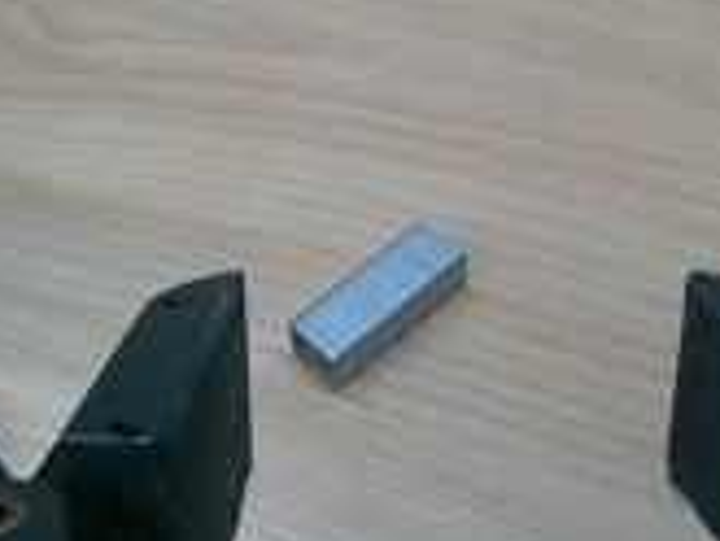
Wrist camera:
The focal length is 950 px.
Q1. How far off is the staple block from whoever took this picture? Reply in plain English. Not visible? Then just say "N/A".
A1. The depth is 6.9 inches.

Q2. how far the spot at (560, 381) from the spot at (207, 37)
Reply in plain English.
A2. approx 5.3 inches

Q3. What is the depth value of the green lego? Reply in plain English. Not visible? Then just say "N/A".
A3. N/A

